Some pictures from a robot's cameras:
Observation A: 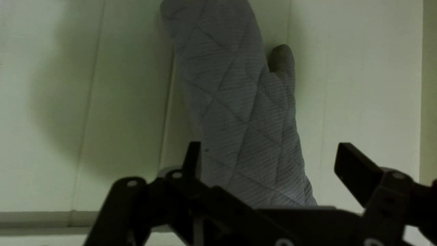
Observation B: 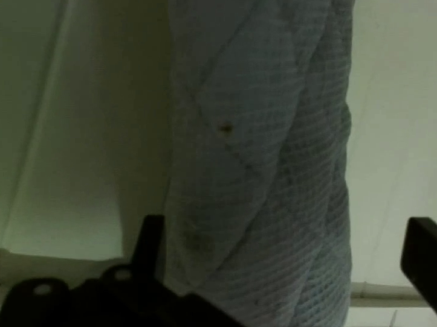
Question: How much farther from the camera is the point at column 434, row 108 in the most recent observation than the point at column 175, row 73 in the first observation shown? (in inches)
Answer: 5.7 inches.

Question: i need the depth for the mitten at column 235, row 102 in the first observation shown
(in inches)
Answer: 9.5 inches.

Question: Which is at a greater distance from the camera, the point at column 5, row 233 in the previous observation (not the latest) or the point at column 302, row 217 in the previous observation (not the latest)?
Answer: The point at column 5, row 233 in the previous observation (not the latest).

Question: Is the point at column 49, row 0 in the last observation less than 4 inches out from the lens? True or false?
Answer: False.

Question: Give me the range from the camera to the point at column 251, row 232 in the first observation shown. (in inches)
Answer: 2.9 inches.

